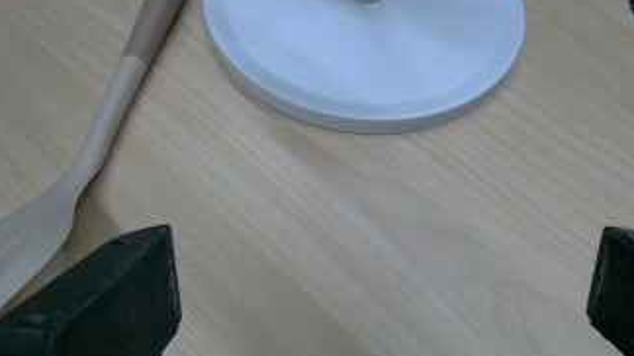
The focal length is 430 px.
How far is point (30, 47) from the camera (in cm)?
25.1
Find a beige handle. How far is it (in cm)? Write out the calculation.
Pixel: (137, 49)
Endpoints: (141, 8), (169, 23)
Size in pixels = sqrt((169 - 141)^2 + (23 - 8)^2) = 32 px
Real size ≈ 1.8 cm
Distance from the camera = focal length * real size / size in pixels = 430 * 1.8 / 32 = 24.2 cm
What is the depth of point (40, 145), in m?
0.224
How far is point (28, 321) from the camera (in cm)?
5.5
